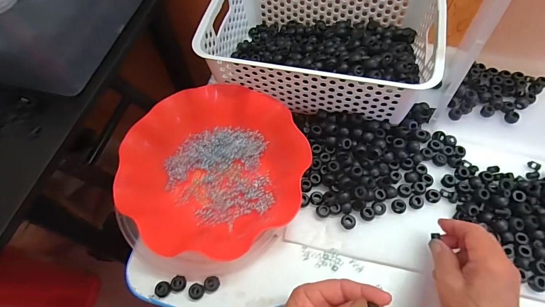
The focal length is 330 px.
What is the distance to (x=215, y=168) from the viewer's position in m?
0.452

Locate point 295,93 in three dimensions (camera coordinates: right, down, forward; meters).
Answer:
(0.031, -0.082, 0.448)

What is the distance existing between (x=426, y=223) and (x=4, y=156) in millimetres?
500

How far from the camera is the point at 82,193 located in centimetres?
53.4

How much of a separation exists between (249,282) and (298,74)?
260 mm

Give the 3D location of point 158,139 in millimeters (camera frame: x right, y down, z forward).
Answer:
(-154, -19, 440)

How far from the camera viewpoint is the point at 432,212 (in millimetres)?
411

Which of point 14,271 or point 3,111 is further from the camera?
point 14,271

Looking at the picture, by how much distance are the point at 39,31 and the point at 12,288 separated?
2.509 ft

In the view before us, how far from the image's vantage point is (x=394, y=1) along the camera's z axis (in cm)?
49.8

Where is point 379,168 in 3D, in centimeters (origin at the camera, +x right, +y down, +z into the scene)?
(14.0, 1.9, 43.1)

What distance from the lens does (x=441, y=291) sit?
12.31 inches

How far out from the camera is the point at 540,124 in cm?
46.6

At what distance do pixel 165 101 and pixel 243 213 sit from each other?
0.591 feet

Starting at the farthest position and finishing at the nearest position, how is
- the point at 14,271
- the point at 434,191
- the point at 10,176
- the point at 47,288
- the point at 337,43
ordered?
the point at 47,288, the point at 14,271, the point at 337,43, the point at 434,191, the point at 10,176

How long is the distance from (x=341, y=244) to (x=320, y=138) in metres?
0.142

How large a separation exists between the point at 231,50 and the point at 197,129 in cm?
15.5

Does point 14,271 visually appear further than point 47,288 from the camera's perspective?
No

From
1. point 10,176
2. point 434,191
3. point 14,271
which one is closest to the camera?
point 10,176

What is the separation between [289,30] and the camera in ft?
1.822

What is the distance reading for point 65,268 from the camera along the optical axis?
0.923 meters

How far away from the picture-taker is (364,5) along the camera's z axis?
20.30 inches

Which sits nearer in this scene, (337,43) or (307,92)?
(307,92)
